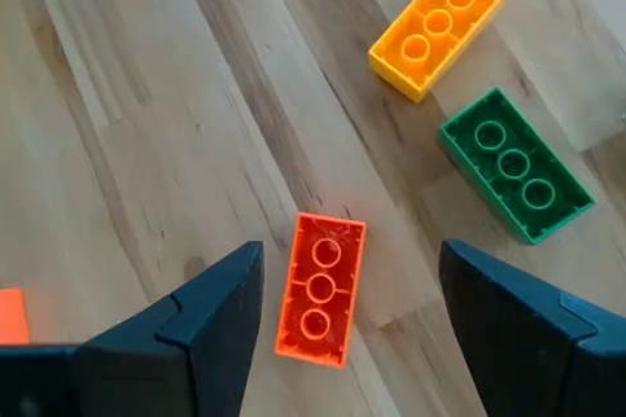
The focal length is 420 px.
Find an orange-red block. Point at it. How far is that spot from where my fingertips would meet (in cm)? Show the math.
Where the fingertips would meet: at (356, 257), depth ≈ 10.9 cm
Orange-red block: at (319, 290), depth ≈ 19.3 cm
Forward = object depth - fingertip depth = 19.3 - 10.9 = 8.4 cm
Right of the fingertips ≈ -0.9 cm
Down from the fingertips ≈ 3.0 cm
Straight-line distance = √(forward² + right² + down²) = √(8.4² + (-0.9)² + 3.0²) = 9.0 cm
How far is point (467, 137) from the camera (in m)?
0.189
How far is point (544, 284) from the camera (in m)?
0.078
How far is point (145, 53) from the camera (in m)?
0.245
